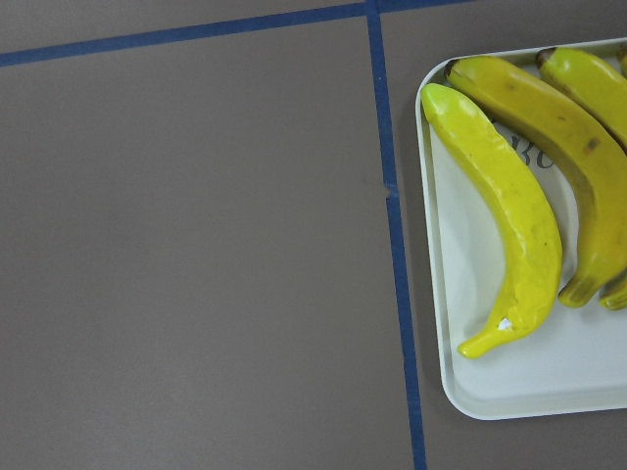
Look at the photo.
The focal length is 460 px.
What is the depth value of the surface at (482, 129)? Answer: 30.3 cm
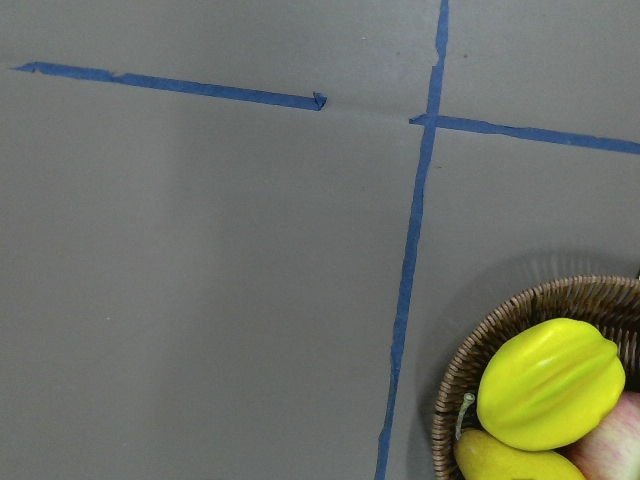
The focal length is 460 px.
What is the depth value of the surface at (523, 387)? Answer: 29.6 cm
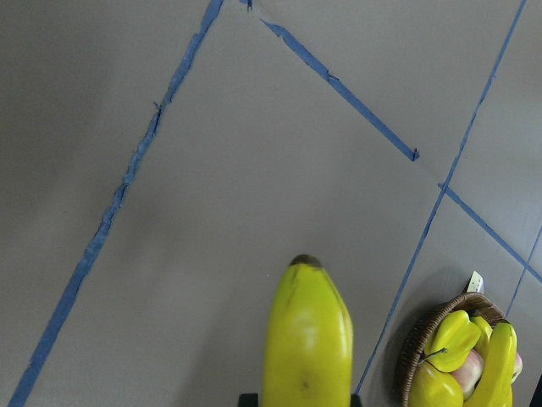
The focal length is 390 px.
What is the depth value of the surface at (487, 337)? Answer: 59.0 cm
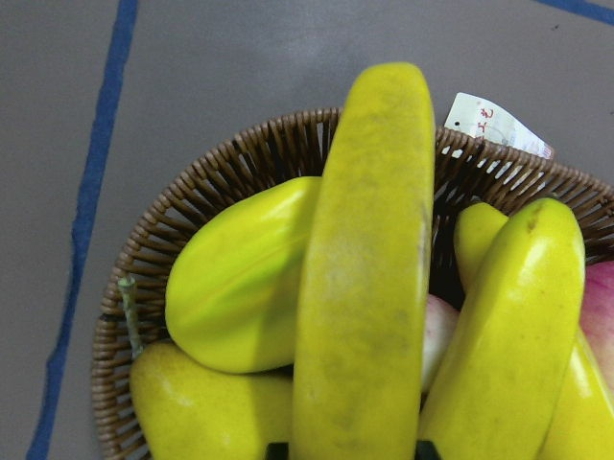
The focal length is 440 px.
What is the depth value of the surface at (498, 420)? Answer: 14.0 cm
